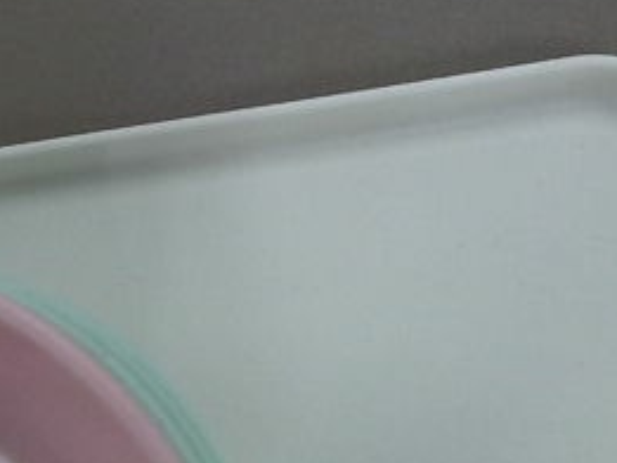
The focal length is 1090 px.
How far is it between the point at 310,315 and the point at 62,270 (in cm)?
6.0

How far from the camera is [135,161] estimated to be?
0.865ft

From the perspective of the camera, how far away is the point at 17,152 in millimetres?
258

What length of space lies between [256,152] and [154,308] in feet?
0.147

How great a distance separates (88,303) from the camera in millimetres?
260

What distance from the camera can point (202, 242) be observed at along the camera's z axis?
0.263 m

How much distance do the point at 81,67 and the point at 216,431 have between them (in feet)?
0.309

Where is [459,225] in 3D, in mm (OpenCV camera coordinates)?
(36, -2, 268)

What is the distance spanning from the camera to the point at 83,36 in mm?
267

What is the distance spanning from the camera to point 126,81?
0.875 ft

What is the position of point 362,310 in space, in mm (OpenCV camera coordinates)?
(13, 19, 264)

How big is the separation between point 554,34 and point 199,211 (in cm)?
9.8

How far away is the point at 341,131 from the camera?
0.267m

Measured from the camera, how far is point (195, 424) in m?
0.259

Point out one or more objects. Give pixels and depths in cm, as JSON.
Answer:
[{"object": "tray", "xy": [568, 348], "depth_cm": 26.6}]
